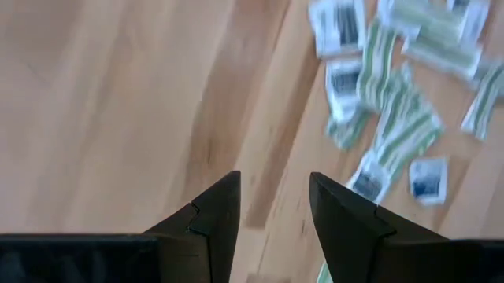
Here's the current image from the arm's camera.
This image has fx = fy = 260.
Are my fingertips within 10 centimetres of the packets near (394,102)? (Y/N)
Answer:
N
